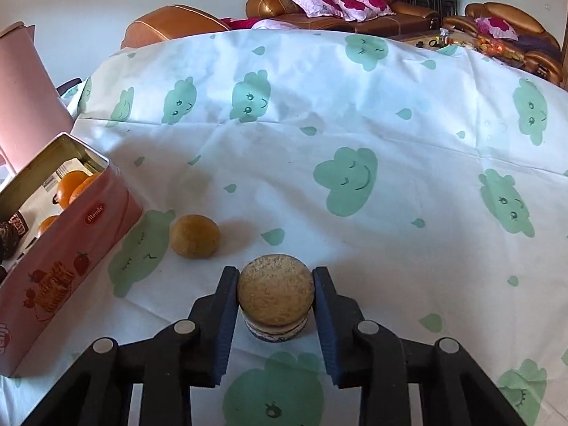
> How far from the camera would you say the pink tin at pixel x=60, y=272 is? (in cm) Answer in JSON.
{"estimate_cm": 14.1}
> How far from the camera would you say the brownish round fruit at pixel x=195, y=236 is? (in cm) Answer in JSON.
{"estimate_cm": 14.9}
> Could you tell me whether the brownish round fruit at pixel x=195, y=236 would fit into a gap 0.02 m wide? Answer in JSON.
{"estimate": false}
